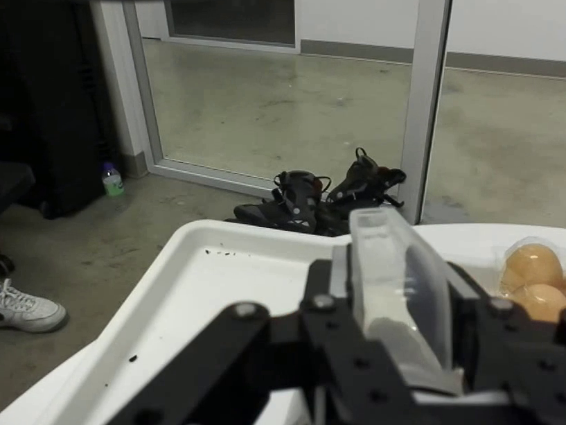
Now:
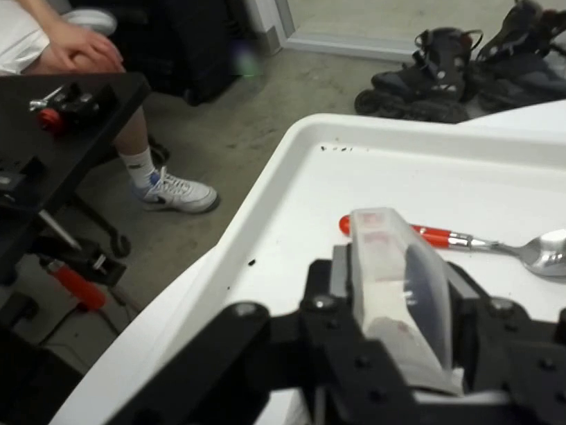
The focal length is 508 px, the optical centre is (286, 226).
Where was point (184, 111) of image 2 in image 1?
[38, 223]
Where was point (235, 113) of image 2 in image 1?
[94, 229]
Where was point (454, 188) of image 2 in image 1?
hidden
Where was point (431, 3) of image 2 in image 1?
[289, 151]
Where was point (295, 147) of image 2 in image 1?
[182, 247]
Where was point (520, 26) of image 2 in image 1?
[361, 177]
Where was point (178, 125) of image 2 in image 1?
[28, 237]
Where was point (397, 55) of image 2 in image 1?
[258, 190]
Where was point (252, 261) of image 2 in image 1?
[133, 357]
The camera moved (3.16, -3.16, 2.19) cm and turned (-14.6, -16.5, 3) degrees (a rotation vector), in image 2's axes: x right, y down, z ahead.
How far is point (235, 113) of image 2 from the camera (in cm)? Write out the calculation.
Same point in image 1: (94, 229)
Lens distortion: small
Without the rotation = (94, 229) rotated by (14.6, 16.5, -3) degrees = (243, 106)
Disparity in x = 243 - 235 = 8 px, too small to triangulate
Estimated depth: about 205.7 cm
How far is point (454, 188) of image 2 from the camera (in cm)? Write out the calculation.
Same point in image 1: hidden, so can't triangulate
Estimated depth: about 40.7 cm
